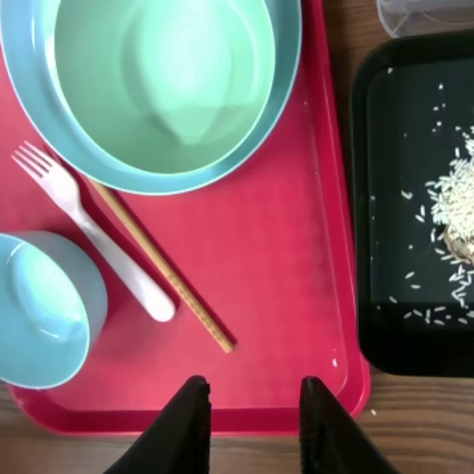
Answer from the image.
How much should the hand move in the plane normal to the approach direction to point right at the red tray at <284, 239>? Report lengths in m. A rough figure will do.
It's 0.02 m to the right and 0.05 m down.
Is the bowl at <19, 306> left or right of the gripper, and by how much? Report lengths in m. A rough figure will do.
Probably 0.19 m to the left.
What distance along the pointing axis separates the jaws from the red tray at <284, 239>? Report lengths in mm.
Roughly 189 mm ahead of the tips.
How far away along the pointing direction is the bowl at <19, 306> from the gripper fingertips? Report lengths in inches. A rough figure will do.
Estimated 9 in.
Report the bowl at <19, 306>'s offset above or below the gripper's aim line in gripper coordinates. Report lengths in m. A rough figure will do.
In gripper coordinates, the vertical correction needed to align with the bowl at <19, 306> is 0.12 m down.
